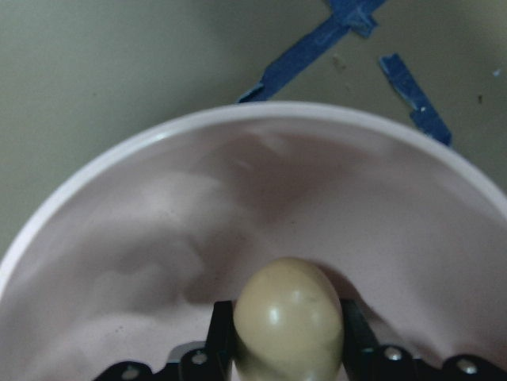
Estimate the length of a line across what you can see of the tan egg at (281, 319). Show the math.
True size ≈ 3.9 cm
Edges: (234, 322), (342, 316)
Size in the image = √((342 - 234)² + (322 - 316)²) = 108 px
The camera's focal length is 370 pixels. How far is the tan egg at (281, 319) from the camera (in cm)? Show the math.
Depth = focal length · true size / size in the image = 370 · 3.9 / 108 = 13.4 cm
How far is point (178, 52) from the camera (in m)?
0.142
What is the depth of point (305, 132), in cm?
13.9
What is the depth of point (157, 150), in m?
0.139
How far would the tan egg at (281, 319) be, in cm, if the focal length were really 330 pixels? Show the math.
Depth = focal length · true size / size in the image = 330 · 3.9 / 108 = 11.9 cm
